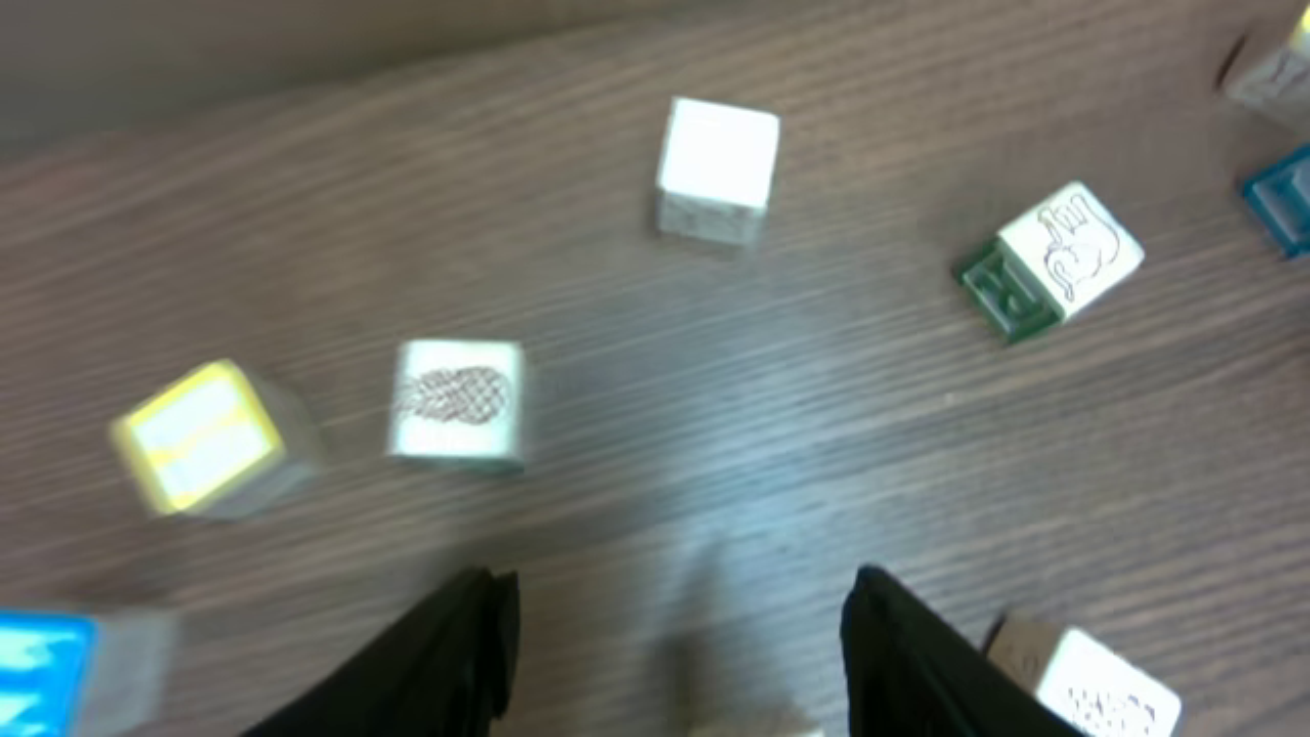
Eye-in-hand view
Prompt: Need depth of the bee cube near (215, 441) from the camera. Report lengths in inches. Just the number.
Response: 6.5

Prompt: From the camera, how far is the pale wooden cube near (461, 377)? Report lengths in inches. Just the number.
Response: 6.8

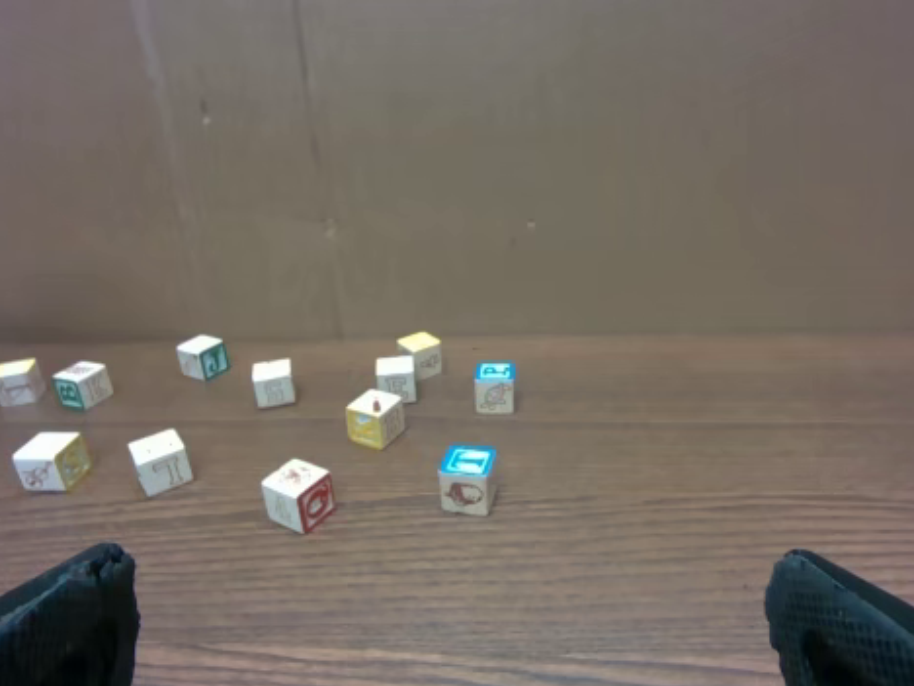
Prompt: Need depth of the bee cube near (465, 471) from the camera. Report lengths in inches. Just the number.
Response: 15.1

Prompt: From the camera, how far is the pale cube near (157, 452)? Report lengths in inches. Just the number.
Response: 16.7

